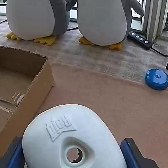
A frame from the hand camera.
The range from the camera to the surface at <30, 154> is 3.6 in.
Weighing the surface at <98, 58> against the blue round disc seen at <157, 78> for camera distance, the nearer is the blue round disc seen at <157, 78>.
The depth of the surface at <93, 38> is 16.8 in.
